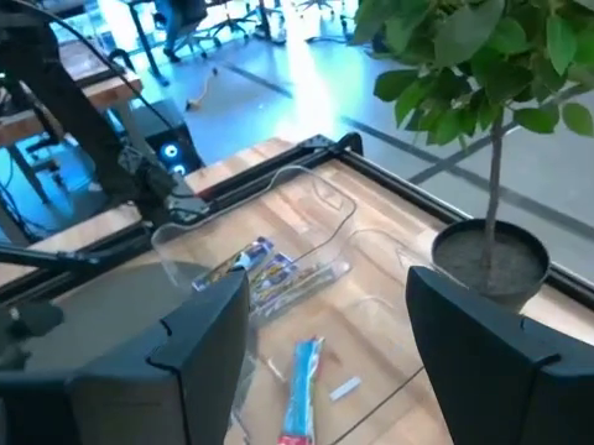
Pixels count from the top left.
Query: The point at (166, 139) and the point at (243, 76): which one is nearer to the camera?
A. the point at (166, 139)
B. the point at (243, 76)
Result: A
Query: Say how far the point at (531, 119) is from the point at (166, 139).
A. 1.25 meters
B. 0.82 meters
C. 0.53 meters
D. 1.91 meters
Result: D
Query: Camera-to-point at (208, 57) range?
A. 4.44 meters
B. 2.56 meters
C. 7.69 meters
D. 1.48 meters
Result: A
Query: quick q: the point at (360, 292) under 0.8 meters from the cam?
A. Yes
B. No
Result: A
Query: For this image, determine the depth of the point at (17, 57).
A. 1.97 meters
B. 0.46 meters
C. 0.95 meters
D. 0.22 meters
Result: B
